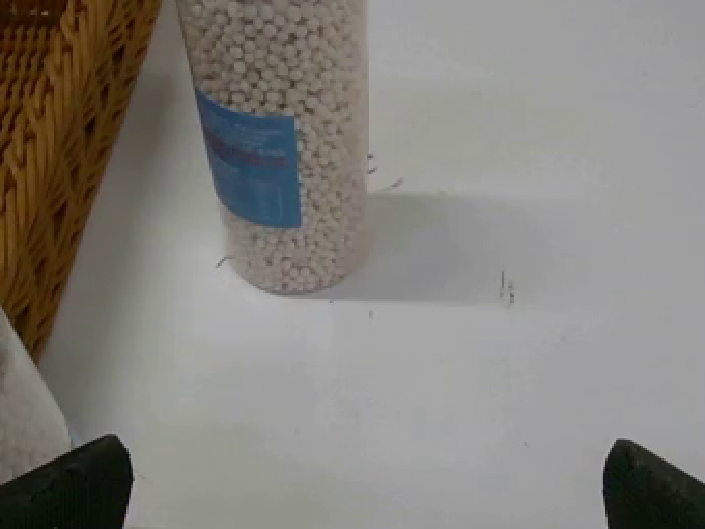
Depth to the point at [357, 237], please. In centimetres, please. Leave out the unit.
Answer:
32.7
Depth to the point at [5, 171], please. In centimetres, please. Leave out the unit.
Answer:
28.4
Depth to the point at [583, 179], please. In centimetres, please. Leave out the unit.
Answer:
37.2
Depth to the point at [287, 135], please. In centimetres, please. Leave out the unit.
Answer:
26.6
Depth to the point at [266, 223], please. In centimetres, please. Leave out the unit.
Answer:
29.9
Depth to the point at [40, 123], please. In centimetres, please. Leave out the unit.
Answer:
30.0
